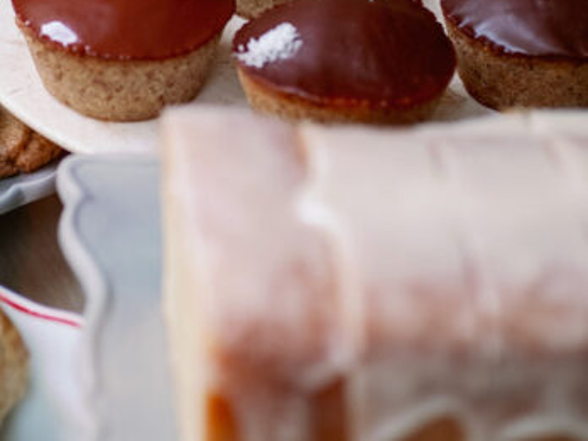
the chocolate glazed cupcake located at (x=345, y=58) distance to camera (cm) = 52.4
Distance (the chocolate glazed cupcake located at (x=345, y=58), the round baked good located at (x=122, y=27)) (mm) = 70
